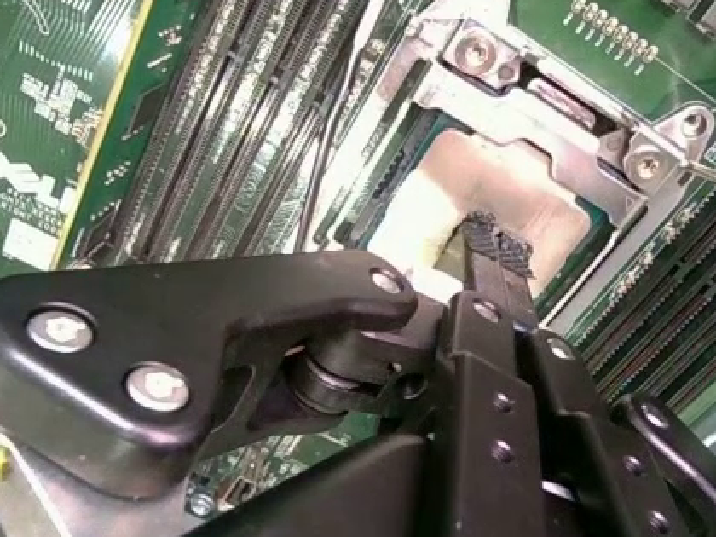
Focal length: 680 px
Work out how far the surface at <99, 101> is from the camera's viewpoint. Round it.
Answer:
About 17 cm.
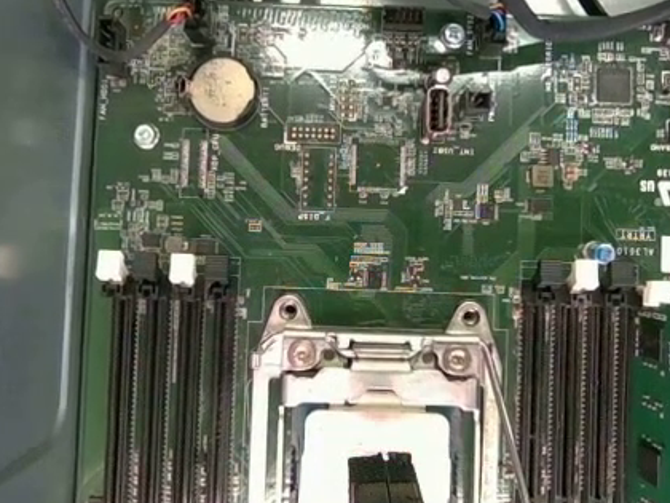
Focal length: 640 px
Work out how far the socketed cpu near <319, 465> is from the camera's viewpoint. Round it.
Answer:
About 19 cm.
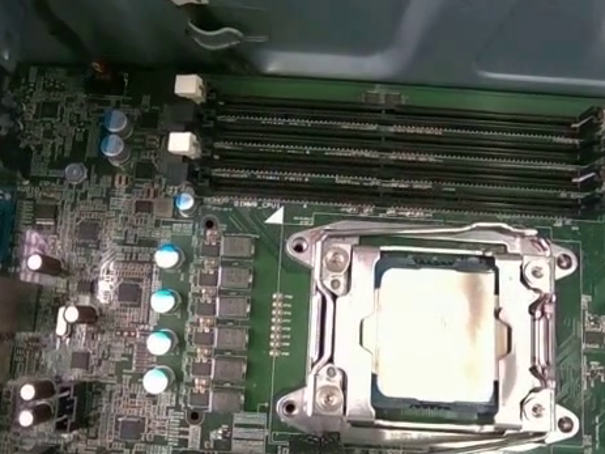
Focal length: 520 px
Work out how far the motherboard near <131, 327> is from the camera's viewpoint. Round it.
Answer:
About 18 cm.
